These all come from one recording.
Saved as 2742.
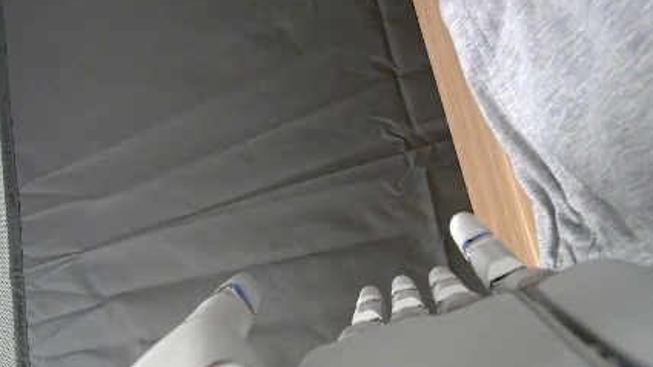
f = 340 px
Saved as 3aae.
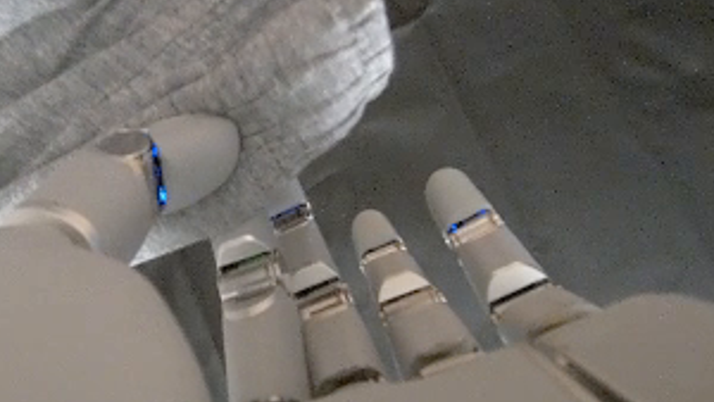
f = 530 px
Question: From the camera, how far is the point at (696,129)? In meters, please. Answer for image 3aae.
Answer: 0.537 m

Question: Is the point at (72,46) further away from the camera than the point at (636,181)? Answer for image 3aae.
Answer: no

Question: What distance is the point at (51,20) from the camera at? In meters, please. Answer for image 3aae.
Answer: 0.147 m

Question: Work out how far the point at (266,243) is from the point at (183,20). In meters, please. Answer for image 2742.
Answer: 0.411 m

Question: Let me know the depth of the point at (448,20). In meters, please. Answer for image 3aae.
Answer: 0.544 m

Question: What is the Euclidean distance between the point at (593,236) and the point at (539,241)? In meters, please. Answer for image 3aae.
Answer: 0.042 m

